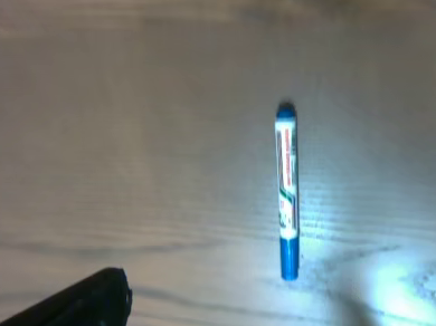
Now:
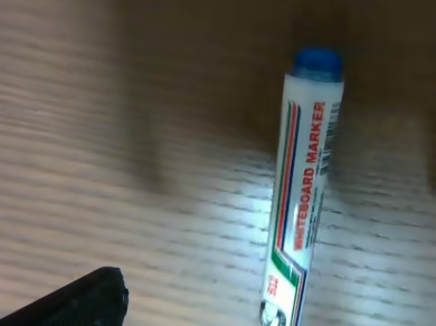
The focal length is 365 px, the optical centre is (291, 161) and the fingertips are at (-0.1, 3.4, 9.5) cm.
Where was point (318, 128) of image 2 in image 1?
[288, 138]
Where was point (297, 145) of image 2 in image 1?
[282, 145]
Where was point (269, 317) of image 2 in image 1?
[283, 219]
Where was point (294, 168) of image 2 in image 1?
[282, 154]
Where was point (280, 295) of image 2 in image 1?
[285, 207]
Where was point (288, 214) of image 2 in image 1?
[283, 172]
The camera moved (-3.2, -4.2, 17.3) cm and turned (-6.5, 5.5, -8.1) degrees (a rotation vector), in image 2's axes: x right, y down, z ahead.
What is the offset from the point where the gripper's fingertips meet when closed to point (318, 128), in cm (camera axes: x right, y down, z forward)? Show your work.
Same point in image 1: (288, 138)
Lens distortion: small
Corrected for the turn = (288, 138) rotated by (6.5, -5.5, 8.1) degrees = (259, 93)
Parallax in x = 259 - 318 = -59 px
Pixels from centre = 259 - 291 = -32 px
Depth = (focal length * move right - pixels from centre * move ahead) / parallax = (365 * (-3.2) - (-32) * 17.3) / (-59) = (-1168 - (-553.6)) / (-59) = -614.4 / (-59) = 10.4 cm
Right of the camera = (x - centre x) * depth / focal length = (318 - 291) * 10.4 / 365 = 0.8 cm
Down from the camera = (y - centre y) * depth / focal length = (128 - 161) * 10.4 / 365 = -0.9 cm
Offset = (right, down, depth) - fingertips = (0.8, -0.9, 10.4) - (-0.1, 3.4, 9.5) = (0.9, -4.3, 0.9) cm
Between the fingers? no
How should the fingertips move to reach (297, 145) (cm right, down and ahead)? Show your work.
Same point in image 1: (282, 145)
Lens distortion: small
Corrected for the turn = (282, 145) rotated by (6.5, -5.5, 8.1) degrees = (252, 99)
Parallax in y = 99 - 145 = -46 px
Pixels from centre = 99 - 161 = -62 px
Depth = (focal length * move down - pixels from centre * move ahead) / parallax = (365 * (-4.2) - (-62) * 17.3) / (-46) = (-1533 - (-1072.6)) / (-46) = -460.4 / (-46) = 10.0 cm
Right of the camera = (x - centre x) * depth / focal length = (297 - 291) * 10.0 / 365 = 0.2 cm
Down from the camera = (y - centre y) * depth / focal length = (145 - 161) * 10.0 / 365 = -0.4 cm
Offset = (right, down, depth) - fingertips = (0.2, -0.4, 10.0) - (-0.1, 3.4, 9.5) = (0.3, -3.8, 0.5) cm
Between the fingers? no
